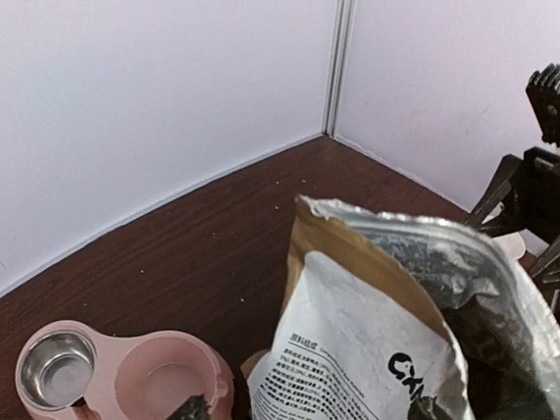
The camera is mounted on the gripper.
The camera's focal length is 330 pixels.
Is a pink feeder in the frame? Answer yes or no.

yes

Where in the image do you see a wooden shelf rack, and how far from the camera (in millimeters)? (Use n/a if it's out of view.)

n/a

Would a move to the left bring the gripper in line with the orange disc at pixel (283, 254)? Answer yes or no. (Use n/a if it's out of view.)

n/a

